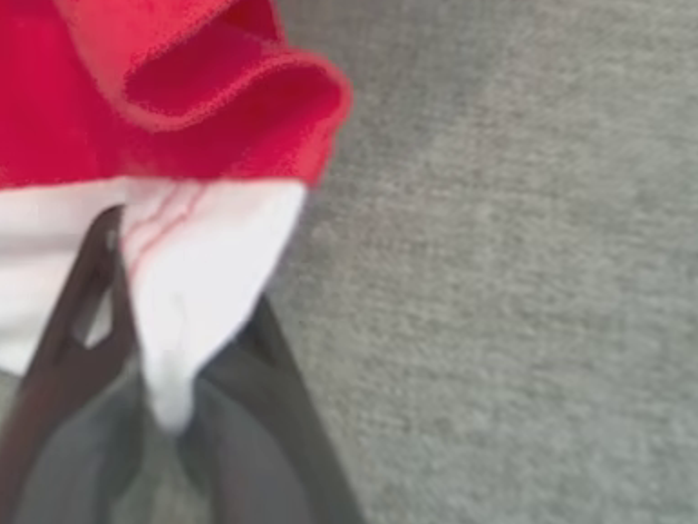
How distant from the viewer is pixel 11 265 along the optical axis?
0.097 meters

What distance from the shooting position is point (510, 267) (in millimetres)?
112

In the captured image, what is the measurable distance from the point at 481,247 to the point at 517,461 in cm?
2.4

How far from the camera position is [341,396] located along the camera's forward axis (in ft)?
0.341

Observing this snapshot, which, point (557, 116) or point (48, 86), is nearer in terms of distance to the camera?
point (48, 86)

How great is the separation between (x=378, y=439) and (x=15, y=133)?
5.2 cm

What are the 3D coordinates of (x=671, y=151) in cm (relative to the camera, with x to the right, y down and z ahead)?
(3.8, -1.4, 12.0)

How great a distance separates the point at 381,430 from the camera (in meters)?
0.104

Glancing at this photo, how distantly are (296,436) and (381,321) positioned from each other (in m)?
0.035

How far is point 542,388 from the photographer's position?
10.8 centimetres

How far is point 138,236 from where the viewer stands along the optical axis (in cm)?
9.0

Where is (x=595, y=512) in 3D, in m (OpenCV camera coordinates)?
(0.024, 0.025, 0.104)

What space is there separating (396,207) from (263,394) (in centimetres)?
4.1

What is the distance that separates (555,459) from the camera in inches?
4.14

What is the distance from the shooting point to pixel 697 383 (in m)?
0.110

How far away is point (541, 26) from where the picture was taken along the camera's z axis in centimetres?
12.5

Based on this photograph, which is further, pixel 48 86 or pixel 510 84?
pixel 510 84

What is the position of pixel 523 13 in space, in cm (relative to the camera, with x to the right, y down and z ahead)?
(2.3, -3.3, 12.5)

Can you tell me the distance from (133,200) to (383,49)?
4.3 cm
